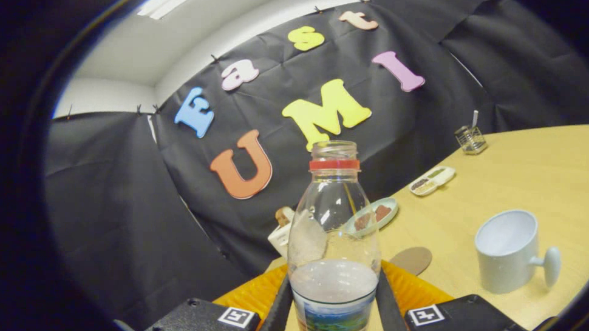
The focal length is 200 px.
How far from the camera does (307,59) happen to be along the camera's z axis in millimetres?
909

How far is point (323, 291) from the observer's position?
8.5 cm

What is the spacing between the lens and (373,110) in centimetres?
79.8

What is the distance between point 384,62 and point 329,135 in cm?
53.2

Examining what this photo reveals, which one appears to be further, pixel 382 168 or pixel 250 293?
pixel 382 168

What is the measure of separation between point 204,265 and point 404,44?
1.644 metres

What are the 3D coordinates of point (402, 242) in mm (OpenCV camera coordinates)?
(233, 194, 359)

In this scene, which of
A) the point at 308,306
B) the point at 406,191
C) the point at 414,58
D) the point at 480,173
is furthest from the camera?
the point at 414,58

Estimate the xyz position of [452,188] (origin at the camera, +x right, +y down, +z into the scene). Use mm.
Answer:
(440, 65, 427)

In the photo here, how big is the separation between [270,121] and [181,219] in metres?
0.703

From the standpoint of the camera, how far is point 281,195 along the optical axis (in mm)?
880

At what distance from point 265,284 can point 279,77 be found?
1030 millimetres

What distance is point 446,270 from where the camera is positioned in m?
0.190

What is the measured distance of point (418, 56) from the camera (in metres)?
0.751

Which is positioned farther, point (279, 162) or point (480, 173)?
point (279, 162)

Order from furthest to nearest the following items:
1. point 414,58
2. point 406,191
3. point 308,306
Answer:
1. point 414,58
2. point 406,191
3. point 308,306

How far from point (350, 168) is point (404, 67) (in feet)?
3.306

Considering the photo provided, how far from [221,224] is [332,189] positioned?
38.51 inches

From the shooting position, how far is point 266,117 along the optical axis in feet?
3.063

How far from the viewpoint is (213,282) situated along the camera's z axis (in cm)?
71.0

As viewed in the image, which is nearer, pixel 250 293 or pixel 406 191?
pixel 250 293

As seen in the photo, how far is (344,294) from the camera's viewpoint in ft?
0.267

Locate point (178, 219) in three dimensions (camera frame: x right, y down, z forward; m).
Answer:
(-0.592, 0.277, 0.839)
